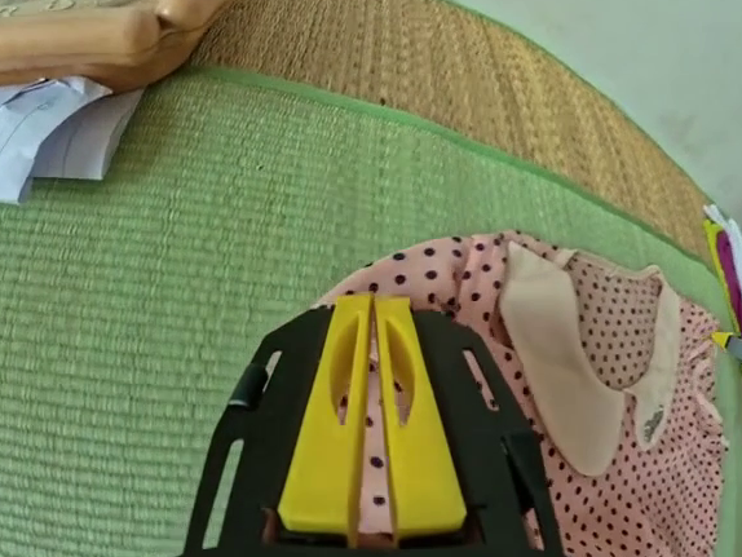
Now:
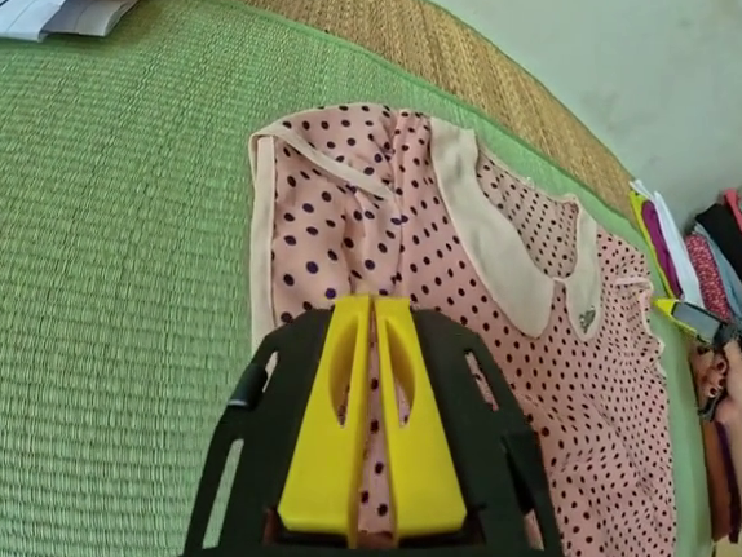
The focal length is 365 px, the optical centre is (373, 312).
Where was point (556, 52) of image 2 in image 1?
[634, 73]
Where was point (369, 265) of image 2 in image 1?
hidden
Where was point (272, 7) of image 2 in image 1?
[312, 74]
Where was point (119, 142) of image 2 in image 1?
[152, 347]
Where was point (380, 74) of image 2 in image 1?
[451, 157]
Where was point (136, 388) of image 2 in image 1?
out of view
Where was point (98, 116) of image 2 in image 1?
[120, 309]
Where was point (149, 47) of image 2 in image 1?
[163, 179]
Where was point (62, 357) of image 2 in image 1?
out of view
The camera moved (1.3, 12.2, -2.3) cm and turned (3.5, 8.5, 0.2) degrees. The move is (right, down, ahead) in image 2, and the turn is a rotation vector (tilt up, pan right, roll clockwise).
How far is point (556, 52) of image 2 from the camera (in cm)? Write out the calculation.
Same point in image 1: (634, 73)
Lens distortion: too large to triangulate
Estimated depth: about 51.9 cm
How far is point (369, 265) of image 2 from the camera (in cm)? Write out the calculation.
Same point in image 1: hidden, so can't triangulate
Estimated depth: about 21.9 cm
